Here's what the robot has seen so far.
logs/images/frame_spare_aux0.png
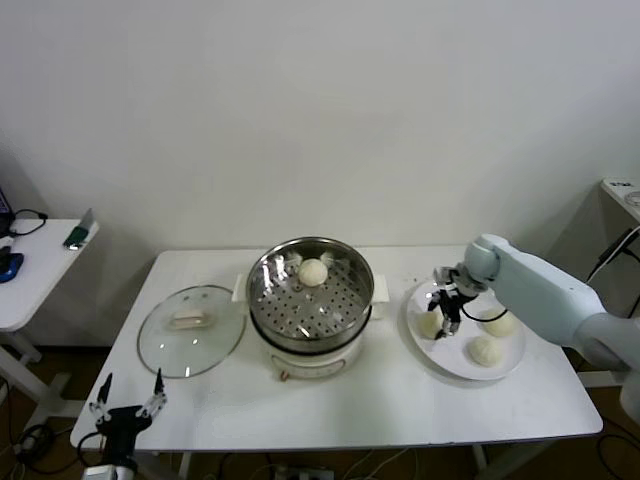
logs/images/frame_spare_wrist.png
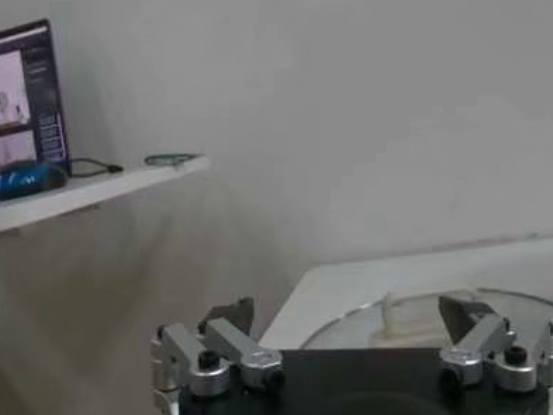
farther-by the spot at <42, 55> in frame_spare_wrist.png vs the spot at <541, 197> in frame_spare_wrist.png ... 126 millimeters
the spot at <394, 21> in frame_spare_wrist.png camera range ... 644 millimeters
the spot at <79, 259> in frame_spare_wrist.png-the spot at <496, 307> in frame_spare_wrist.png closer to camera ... The spot at <496, 307> in frame_spare_wrist.png
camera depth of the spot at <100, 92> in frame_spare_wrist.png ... 830 millimeters
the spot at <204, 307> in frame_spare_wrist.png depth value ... 858 millimeters
